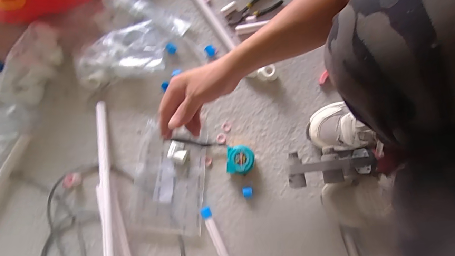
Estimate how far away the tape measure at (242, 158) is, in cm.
57.9
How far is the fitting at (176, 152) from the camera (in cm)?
58.7
